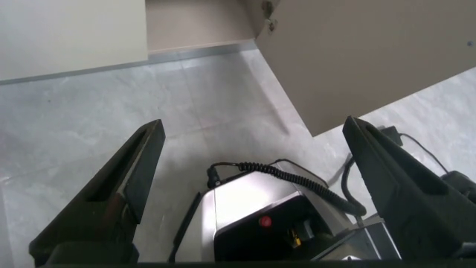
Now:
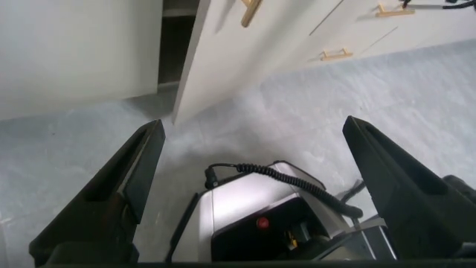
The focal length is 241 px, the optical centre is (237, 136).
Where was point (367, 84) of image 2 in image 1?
hidden
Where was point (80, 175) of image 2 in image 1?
[75, 139]
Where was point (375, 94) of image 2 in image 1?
hidden
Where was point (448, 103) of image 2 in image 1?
[441, 81]
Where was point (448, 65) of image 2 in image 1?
hidden
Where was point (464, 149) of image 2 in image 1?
[458, 125]
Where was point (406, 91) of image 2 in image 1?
hidden
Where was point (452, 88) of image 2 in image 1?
hidden
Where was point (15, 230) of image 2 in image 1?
[13, 188]
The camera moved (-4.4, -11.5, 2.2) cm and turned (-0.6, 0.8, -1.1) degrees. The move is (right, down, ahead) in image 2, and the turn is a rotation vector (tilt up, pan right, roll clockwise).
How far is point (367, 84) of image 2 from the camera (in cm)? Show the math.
Match in image 1: hidden, so can't triangulate
Depth by eye ≈ 115.4 cm
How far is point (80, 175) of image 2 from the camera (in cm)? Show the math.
Match in image 1: (75, 139)
Lens distortion: small
Corrected for the turn = (75, 139) rotated by (0.6, -0.8, 1.1) degrees = (70, 133)
Parallax in y = 133 − 175 = -42 px
Pixels from centre = 133 − 136 = -3 px
Depth = (focal length × move down − pixels from centre × move ahead) ÷ parallax = (241 × (-11.5) − (-3) × 2.2) ÷ (-42) = (-2771.5 − (-6.6)) ÷ (-42) = -2764.9 ÷ (-42) = 65.8 cm
